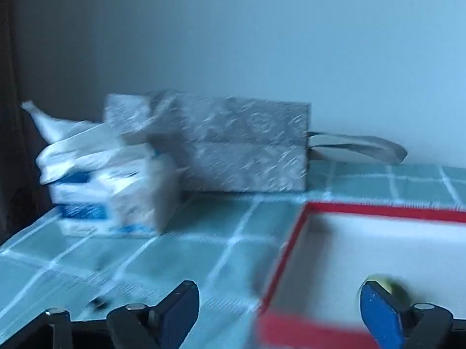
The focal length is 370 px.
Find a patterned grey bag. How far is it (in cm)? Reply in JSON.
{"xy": [228, 144], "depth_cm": 48.5}
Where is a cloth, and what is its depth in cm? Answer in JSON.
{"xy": [223, 241], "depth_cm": 38.6}
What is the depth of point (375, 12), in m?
0.646
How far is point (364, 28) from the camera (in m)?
0.663
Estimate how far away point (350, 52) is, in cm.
68.8
